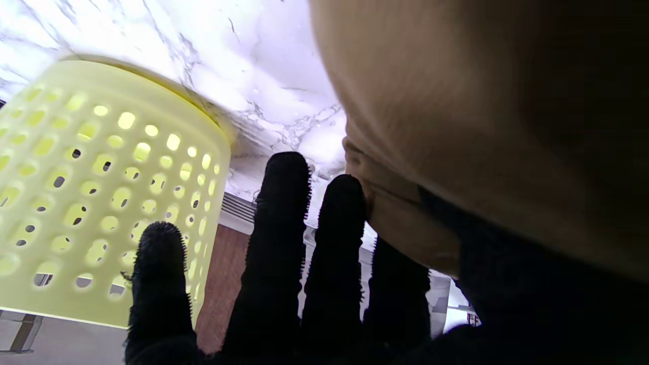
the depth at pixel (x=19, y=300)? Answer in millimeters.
141
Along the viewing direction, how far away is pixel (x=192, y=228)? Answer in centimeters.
22.0
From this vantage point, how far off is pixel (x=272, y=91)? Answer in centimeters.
20.3
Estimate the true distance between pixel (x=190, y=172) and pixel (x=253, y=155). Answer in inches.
4.2
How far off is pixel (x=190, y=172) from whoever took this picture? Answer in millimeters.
221
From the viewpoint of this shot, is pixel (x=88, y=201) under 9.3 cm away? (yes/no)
No
